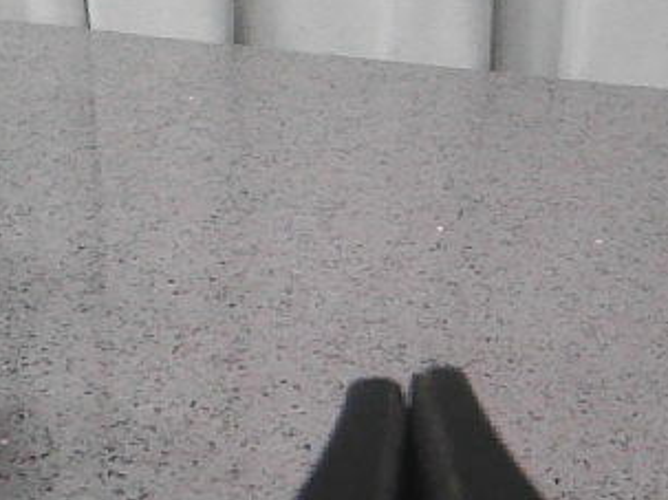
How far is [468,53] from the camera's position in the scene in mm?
672

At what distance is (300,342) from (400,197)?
12.9 cm

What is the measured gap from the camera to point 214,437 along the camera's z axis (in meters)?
0.38

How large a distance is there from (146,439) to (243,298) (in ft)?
0.29

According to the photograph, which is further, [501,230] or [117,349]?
[501,230]

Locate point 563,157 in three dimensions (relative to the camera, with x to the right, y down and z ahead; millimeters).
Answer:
(123, -49, 569)

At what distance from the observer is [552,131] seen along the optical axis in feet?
1.97

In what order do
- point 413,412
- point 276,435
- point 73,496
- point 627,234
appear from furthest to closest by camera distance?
point 627,234 → point 276,435 → point 73,496 → point 413,412

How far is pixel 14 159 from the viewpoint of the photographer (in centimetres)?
55.2

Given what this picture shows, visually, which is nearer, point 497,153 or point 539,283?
point 539,283

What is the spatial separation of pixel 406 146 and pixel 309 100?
3.10 inches

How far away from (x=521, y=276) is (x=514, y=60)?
0.26 meters

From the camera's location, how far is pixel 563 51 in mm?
669

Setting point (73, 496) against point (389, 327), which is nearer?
point (73, 496)

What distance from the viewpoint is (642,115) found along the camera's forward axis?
2.038 ft

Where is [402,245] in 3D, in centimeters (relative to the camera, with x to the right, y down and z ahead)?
(3.1, -0.2, 48.7)

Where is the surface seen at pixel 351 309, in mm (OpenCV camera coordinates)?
(7, 24, 443)

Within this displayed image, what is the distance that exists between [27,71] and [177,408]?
33.0cm

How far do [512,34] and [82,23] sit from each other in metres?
0.28

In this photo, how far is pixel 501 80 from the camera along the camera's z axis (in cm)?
66.2

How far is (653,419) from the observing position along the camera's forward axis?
1.271 feet

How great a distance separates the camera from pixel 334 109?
61.7 centimetres

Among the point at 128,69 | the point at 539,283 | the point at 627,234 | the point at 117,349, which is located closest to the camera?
the point at 117,349
